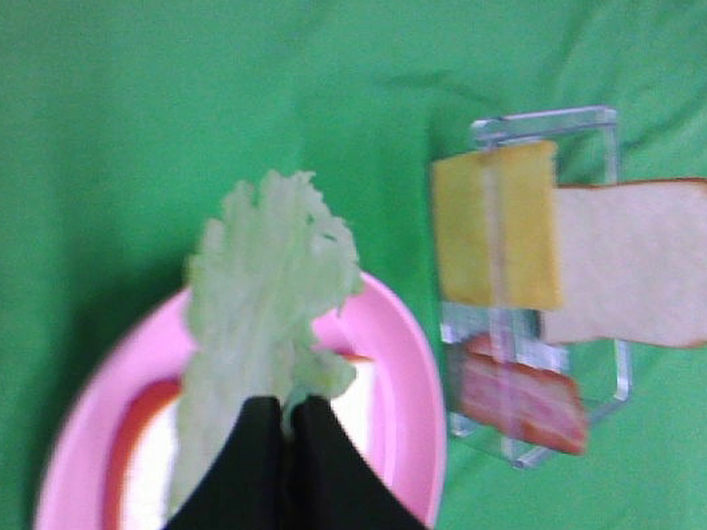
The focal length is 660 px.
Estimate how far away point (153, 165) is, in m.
0.282
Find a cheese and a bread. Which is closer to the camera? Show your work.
Cheese: pixel (493, 216), depth ≈ 35.0 cm
Bread: pixel (634, 238), depth ≈ 40.2 cm
Depths: 35.0 < 40.2
Closer to the camera: cheese
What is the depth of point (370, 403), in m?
0.344
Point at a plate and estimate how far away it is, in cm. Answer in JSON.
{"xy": [374, 325], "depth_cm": 33.4}
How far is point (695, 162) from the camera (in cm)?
61.0
